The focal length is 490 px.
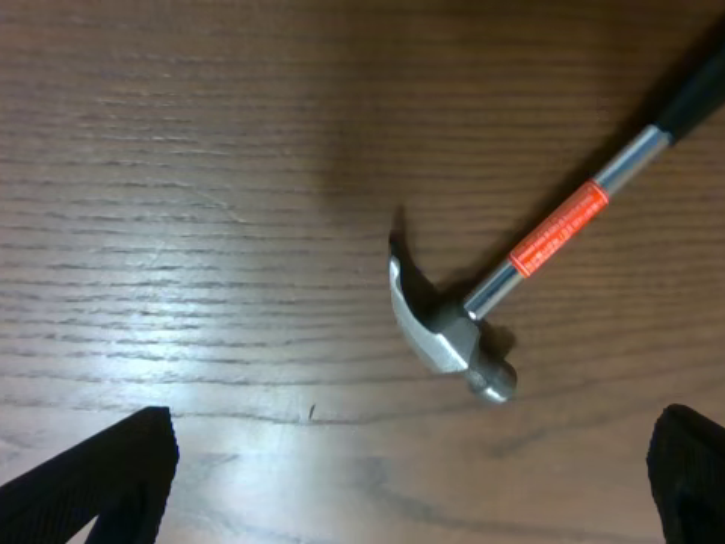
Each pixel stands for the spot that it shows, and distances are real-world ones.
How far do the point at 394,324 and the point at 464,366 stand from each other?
0.091 ft

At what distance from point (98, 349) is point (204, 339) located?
0.116 feet

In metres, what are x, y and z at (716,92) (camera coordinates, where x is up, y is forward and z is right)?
(0.055, 0.143, 0.108)

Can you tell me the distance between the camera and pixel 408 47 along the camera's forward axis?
140mm

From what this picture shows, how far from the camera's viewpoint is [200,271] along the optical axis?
0.161 metres

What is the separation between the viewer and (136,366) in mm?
172

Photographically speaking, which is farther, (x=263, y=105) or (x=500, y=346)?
(x=500, y=346)

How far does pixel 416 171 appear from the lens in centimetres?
15.3

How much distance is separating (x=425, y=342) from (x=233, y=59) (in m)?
0.104

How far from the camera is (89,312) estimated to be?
16.5cm

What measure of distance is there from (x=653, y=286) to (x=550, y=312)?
0.126 feet

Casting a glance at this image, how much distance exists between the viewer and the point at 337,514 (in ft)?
0.656

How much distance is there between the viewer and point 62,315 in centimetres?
16.4

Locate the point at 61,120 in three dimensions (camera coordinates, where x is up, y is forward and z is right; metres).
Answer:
(0.044, 0.144, -0.086)

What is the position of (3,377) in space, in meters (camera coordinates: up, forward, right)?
(-0.036, 0.171, -0.122)

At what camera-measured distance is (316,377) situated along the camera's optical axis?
0.581ft

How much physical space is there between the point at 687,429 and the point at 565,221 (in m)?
0.082

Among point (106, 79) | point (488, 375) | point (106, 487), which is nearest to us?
point (106, 487)

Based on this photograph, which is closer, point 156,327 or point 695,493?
point 695,493

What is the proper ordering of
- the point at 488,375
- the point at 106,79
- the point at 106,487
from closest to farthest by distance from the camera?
1. the point at 106,487
2. the point at 106,79
3. the point at 488,375

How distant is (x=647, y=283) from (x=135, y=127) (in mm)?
176

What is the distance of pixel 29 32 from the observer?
0.445 feet

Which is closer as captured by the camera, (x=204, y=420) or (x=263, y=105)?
(x=263, y=105)
